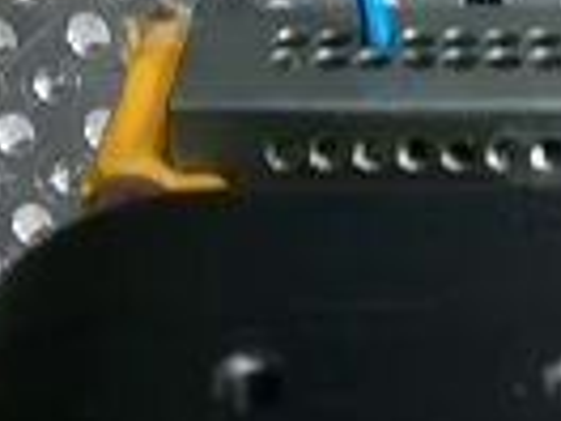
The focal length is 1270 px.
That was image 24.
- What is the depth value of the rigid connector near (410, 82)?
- 12.3 cm
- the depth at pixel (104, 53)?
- 26.6 cm
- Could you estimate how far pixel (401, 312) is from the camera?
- 8.3 cm
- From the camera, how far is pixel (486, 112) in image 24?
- 11.9 cm
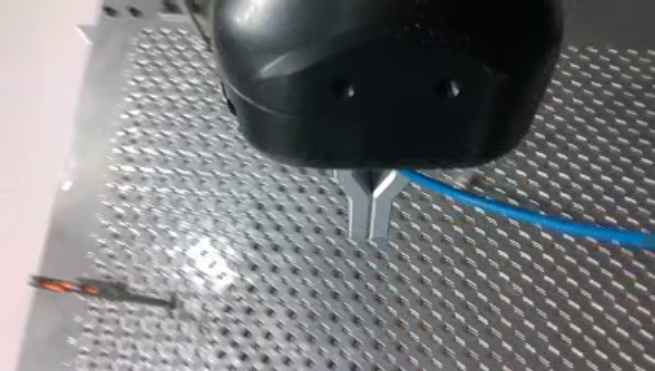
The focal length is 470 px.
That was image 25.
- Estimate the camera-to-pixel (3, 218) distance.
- 48.5 cm
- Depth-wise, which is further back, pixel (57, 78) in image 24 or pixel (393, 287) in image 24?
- pixel (57, 78) in image 24
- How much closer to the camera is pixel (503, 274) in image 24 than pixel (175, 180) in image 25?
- 39.3 cm
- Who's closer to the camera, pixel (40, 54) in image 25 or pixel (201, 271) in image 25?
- pixel (201, 271) in image 25
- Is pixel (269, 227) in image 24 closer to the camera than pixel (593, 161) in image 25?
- yes
